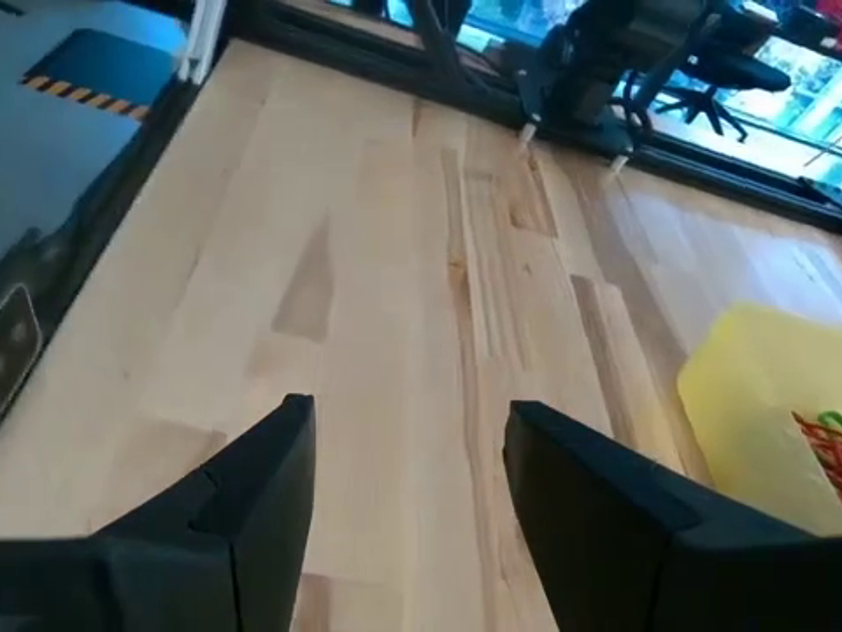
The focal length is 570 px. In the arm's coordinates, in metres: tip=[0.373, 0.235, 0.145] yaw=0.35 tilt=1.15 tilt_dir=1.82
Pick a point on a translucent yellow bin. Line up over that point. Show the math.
Translucent yellow bin: at (751, 353)
Where the gripper would land: below the picture
Gap right in the picture ~ 0.248 m
Gap up in the picture ~ 0.157 m
Picture right, in the arm's axes = (cos(yaw), sin(yaw)) = (cos(0.35), sin(0.35)) = (0.939, 0.343)
Picture up, in the arm's axes = (-sin(yaw), cos(yaw)) = (-0.343, 0.939)
Move = gap right * picture right + gap up * picture up = 0.248 * (0.939, 0.343) + 0.157 * (-0.343, 0.939) = (0.179, 0.232) m
Goal = tip + move = (0.373, 0.235) + (0.179, 0.232) = (0.552, 0.467) m
Length of the move = sqrt(0.179**2 + 0.232**2) = 0.293 m
Already lined up (within 0.02 m)? 0.293 >= 0.02, so no
